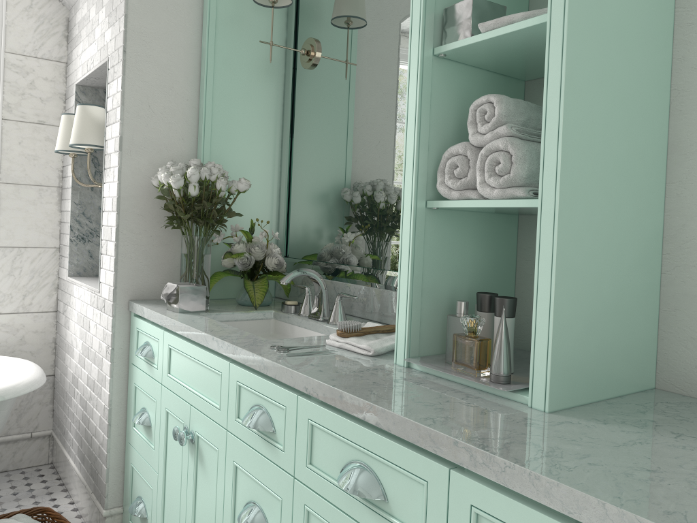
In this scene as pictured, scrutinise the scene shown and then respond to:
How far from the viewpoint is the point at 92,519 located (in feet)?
9.38

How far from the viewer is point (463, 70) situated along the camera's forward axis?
171cm

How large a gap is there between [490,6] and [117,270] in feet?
6.34

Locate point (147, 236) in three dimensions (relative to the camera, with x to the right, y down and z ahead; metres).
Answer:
(-0.92, 0.00, 2.75)

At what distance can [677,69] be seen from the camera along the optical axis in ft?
4.92

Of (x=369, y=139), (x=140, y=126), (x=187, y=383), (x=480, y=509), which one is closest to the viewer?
(x=480, y=509)

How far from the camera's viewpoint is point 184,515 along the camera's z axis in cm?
212

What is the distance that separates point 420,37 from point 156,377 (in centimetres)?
165

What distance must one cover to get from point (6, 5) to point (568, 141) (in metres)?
3.43

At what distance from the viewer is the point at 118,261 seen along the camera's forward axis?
2679 millimetres

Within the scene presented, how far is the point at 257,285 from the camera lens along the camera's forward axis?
260cm

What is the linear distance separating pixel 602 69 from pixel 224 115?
6.38 feet

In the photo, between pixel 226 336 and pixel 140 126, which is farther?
pixel 140 126

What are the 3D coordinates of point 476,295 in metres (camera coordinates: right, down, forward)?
(0.35, 0.16, 1.63)

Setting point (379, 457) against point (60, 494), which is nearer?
point (379, 457)

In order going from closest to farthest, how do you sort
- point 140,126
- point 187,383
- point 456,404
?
point 456,404, point 187,383, point 140,126

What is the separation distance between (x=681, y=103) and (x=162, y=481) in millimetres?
2156

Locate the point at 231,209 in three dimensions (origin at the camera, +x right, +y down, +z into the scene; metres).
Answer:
(-0.52, -0.12, 2.66)

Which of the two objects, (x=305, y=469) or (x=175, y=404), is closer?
(x=305, y=469)

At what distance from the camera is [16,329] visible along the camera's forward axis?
3524 mm

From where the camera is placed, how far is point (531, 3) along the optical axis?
1862 mm

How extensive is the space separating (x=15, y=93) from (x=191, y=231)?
68.1 inches

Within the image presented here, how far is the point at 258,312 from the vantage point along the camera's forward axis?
2.58 metres
